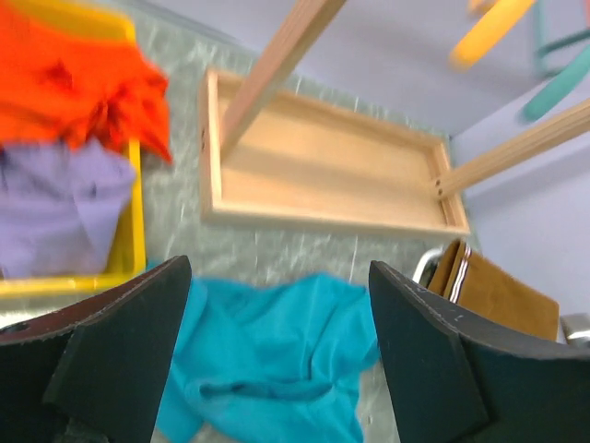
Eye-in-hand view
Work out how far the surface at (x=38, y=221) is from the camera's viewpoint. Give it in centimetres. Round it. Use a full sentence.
The z-distance from the camera to the surface at (x=38, y=221) is 33 cm.
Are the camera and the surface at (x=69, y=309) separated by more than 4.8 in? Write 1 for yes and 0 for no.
0
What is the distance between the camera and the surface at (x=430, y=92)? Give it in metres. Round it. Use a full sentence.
The range from the camera to the surface at (x=430, y=92) is 0.83 m.
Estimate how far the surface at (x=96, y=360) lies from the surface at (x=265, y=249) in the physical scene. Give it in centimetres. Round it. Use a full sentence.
The actual distance between the surface at (x=265, y=249) and the surface at (x=96, y=360) is close to 47 cm.
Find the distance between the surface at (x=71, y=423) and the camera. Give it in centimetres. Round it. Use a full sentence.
The range from the camera to the surface at (x=71, y=423) is 7 cm.
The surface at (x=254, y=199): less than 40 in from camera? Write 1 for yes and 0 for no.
1
